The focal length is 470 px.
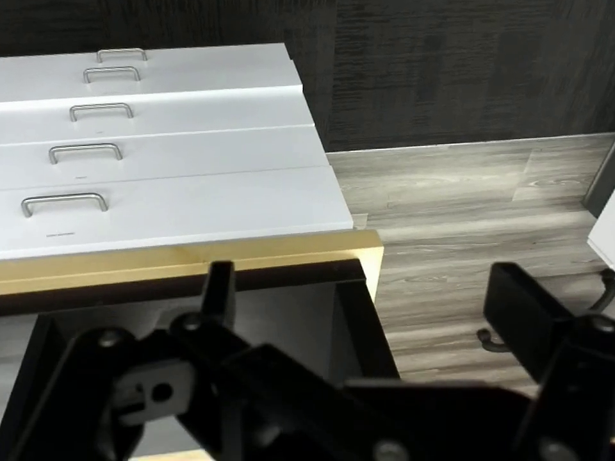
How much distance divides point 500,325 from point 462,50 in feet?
4.611

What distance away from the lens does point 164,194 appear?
2.191ft

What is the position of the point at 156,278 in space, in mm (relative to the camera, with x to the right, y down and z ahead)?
(-186, 59, 568)

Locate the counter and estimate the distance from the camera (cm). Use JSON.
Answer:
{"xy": [298, 249], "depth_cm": 59.8}

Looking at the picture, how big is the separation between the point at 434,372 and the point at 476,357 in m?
0.236

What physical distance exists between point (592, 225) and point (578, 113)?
0.620 meters

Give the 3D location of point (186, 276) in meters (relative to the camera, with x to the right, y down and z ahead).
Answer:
(-0.150, 0.057, 0.573)

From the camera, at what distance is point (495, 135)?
162.9 cm

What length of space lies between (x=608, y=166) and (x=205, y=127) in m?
1.622

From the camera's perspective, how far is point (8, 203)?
2.087 feet

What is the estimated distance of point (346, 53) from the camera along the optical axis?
132.7 cm

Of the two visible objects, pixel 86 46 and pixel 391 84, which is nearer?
pixel 86 46

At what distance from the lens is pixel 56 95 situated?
2.926 feet

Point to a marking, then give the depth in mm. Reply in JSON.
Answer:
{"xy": [59, 234], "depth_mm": 592}

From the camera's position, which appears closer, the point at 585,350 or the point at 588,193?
the point at 585,350

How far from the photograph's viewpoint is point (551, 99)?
1.571 metres

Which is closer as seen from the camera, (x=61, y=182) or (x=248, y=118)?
(x=61, y=182)

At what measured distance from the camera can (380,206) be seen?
5.756ft

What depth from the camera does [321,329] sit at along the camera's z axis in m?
0.634
